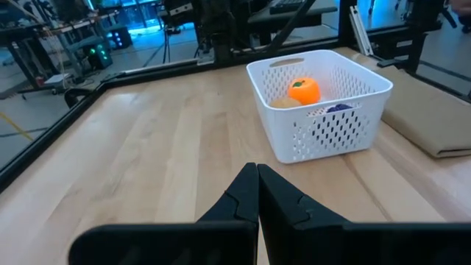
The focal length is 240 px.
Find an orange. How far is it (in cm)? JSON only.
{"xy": [303, 89], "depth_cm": 39.8}
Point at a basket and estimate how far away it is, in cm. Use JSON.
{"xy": [311, 133], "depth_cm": 28.7}
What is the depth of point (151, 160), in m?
0.374
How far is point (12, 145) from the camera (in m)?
2.419
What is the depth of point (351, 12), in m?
0.663
